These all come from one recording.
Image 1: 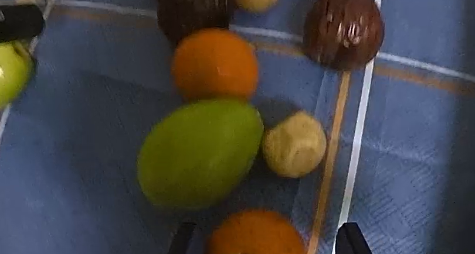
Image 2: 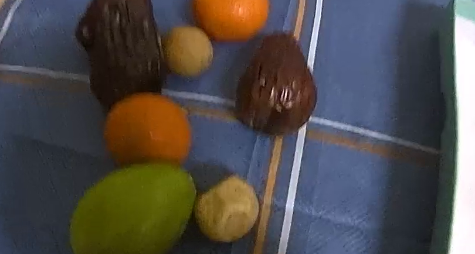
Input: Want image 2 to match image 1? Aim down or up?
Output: Down.
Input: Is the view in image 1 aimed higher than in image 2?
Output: No.
